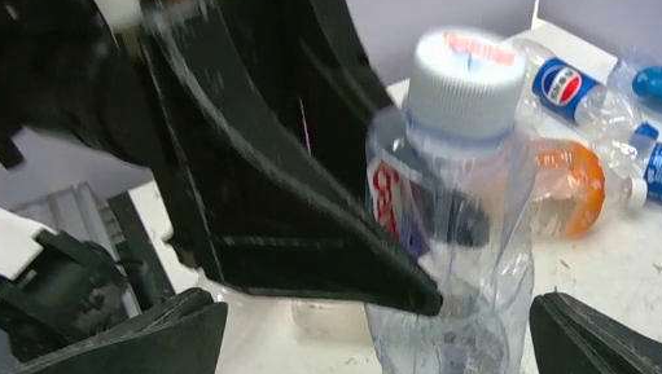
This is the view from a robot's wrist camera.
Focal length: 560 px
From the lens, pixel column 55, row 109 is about 23.8 cm away.
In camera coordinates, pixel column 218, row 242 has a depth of 19.5 cm.
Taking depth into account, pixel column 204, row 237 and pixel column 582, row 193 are 44.4 cm apart.
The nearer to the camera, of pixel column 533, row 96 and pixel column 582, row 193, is pixel column 582, row 193.
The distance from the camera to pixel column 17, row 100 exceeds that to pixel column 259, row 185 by 7.2 cm.
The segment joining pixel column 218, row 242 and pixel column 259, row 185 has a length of 3.0 cm.
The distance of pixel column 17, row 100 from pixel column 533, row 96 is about 64.5 cm.
